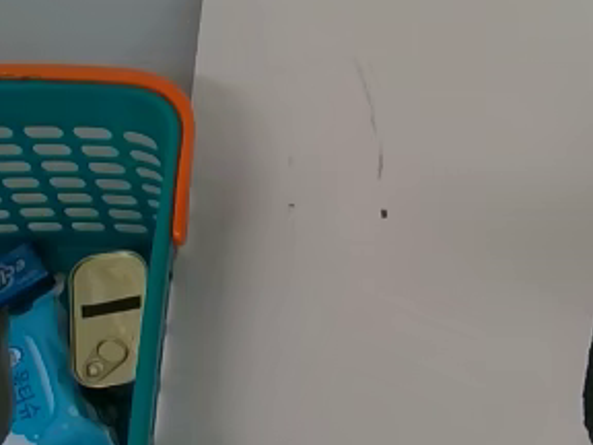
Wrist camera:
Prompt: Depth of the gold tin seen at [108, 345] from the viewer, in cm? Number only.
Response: 56.8

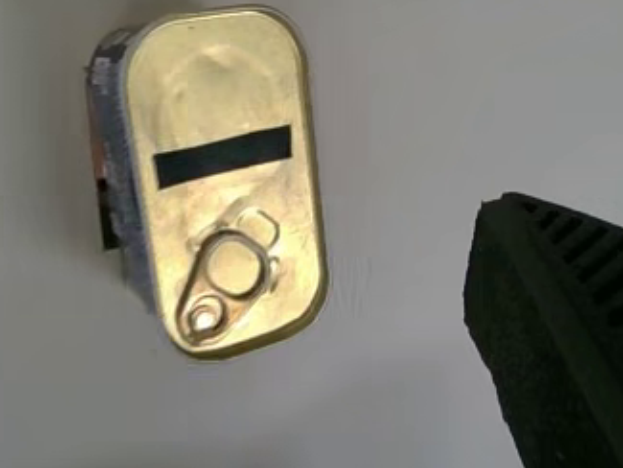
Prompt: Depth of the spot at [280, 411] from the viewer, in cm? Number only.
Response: 29.4

